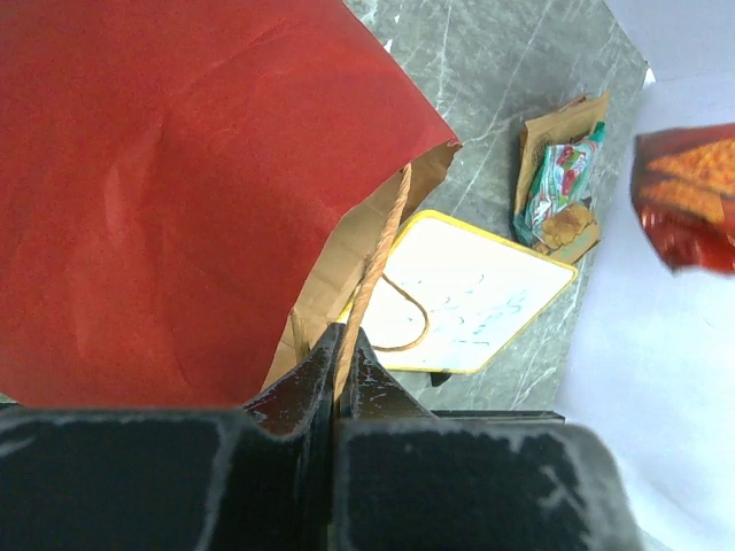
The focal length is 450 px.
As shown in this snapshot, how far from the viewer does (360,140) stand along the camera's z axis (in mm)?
141

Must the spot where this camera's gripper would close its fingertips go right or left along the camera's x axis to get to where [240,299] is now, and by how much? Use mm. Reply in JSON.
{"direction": "left", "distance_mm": 39}

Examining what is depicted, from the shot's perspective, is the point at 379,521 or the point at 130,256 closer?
the point at 379,521

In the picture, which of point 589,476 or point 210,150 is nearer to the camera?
point 589,476

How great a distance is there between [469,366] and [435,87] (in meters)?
0.375

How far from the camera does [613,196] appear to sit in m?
0.894

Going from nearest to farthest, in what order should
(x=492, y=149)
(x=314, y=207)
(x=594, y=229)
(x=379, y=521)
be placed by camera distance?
(x=379, y=521) → (x=314, y=207) → (x=492, y=149) → (x=594, y=229)

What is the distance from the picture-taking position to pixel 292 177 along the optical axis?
5.17 inches

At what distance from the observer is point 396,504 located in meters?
0.031

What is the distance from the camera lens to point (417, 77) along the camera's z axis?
0.531m

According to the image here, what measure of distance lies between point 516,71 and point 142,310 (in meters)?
0.646

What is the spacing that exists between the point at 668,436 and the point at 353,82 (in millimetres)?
884

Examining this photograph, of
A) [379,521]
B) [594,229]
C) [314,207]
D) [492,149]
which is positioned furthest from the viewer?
[594,229]

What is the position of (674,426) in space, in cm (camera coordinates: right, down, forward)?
(53.1, 25.5, 76.6)

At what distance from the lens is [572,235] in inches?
28.57

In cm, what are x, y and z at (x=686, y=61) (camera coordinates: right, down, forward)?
(59.1, -40.2, 82.2)

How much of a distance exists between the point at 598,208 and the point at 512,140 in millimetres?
306

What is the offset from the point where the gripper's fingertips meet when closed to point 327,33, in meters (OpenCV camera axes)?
(-0.015, -0.103, 0.004)

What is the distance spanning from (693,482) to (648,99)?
0.724m

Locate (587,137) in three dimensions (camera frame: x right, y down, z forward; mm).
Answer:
(331, -212, 669)

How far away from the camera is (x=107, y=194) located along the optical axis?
0.136 meters

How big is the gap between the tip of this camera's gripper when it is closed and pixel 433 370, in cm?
47.1

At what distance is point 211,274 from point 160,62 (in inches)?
2.72

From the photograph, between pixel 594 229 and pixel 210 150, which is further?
pixel 594 229

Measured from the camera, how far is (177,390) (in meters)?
0.136

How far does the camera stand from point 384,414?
0.078 meters

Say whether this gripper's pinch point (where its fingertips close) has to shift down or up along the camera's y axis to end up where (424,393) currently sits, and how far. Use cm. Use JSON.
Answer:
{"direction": "down", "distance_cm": 14.5}
